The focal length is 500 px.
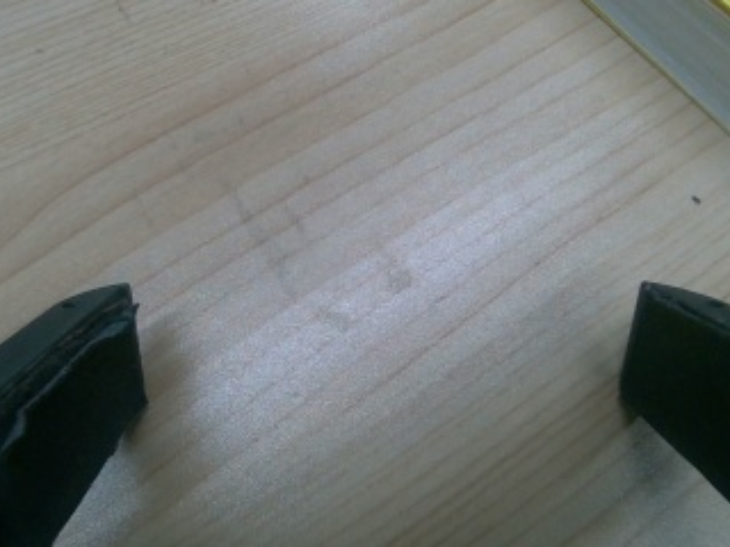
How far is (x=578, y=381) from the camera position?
0.338 ft

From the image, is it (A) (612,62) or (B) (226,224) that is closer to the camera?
(B) (226,224)

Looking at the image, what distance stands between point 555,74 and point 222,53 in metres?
0.086

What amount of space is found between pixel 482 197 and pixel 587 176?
26mm

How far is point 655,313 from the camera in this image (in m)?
0.080

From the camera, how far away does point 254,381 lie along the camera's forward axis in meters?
0.098

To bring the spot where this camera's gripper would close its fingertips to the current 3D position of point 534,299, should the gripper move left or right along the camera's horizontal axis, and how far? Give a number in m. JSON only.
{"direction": "right", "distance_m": 0.035}

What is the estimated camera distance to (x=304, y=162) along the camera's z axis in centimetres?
11.6

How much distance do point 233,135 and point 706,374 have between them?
0.338 feet

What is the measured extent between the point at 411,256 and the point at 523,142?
4.1cm

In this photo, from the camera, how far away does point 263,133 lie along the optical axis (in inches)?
4.67

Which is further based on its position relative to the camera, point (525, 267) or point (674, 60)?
point (674, 60)

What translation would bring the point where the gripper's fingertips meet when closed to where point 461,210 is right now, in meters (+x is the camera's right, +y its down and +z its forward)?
(0.021, -0.022, 0.001)

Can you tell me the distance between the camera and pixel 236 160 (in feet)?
0.379

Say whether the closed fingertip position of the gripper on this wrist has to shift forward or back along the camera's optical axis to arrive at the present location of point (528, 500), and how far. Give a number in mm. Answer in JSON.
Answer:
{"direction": "back", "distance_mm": 19}

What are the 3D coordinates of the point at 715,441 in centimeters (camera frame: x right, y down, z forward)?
(4.8, 2.3, 7.1)

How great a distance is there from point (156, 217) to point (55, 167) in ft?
0.095

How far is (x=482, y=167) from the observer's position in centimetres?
11.9

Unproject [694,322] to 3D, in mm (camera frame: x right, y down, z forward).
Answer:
(46, 7, 73)

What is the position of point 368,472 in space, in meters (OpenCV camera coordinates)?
(0.000, 0.038, 0.094)

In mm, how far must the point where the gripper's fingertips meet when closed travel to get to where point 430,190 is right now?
30

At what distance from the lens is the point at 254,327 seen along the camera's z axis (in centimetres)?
10.2

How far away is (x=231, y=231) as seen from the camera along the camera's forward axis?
4.30 inches

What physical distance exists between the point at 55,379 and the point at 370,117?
9.0cm
